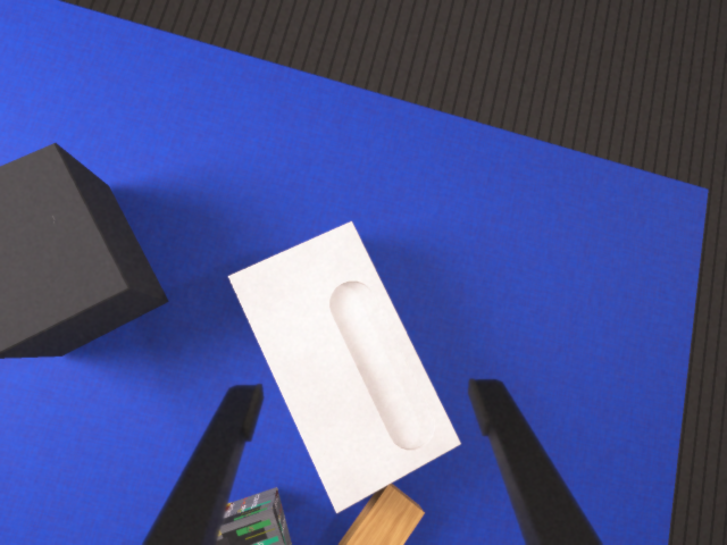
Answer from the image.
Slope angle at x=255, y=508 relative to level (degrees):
90
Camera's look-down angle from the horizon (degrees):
79
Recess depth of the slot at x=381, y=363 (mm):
6
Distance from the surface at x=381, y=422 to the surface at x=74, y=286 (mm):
182
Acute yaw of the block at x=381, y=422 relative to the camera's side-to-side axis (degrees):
64
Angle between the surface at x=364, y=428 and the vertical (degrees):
90
